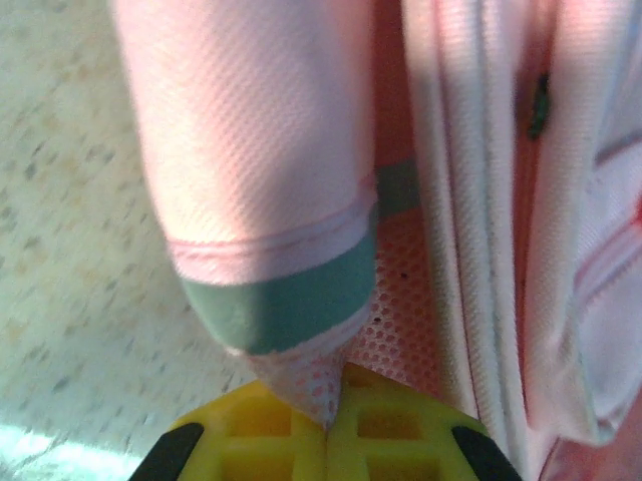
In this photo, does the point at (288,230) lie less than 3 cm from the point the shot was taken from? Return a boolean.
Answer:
False
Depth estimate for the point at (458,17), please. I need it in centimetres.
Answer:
6.5 cm
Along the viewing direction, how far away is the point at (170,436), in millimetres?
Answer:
60 mm
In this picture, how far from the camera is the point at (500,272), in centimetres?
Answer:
8.4 cm
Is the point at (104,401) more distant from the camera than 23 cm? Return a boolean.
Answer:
False
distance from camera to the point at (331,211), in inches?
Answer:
2.5 in
